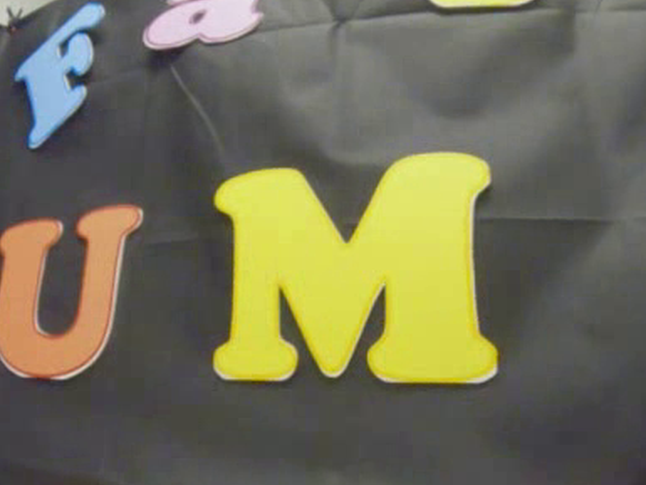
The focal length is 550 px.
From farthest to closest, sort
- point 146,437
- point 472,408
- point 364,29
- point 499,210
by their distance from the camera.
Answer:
point 364,29 > point 146,437 > point 499,210 > point 472,408

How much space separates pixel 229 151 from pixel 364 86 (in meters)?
0.219

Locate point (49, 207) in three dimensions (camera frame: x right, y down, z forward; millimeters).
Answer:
(-479, -99, 868)

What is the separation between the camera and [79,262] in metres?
0.800

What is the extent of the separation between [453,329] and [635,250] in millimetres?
236

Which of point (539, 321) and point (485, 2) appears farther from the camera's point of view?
point (485, 2)

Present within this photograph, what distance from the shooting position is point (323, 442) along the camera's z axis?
59.7cm

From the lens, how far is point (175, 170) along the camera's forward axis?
0.796 m

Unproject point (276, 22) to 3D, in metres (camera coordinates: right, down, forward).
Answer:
(-0.079, -0.433, 0.839)

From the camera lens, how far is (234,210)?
2.393 feet

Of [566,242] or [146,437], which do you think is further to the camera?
[146,437]

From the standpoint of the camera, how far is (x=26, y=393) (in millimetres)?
755

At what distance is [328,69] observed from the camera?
76.9cm

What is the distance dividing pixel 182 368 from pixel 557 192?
1.785ft

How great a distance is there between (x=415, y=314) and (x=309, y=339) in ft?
0.441

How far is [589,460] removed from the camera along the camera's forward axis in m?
0.475

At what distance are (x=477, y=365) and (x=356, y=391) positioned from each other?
0.148 metres

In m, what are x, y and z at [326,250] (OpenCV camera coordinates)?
(0.004, 0.011, 0.665)

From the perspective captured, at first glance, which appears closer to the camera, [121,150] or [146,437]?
[146,437]

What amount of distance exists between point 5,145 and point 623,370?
1.164 metres

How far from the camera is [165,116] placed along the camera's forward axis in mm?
841

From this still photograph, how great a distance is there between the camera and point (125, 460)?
0.666 metres

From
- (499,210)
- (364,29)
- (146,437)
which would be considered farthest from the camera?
(364,29)
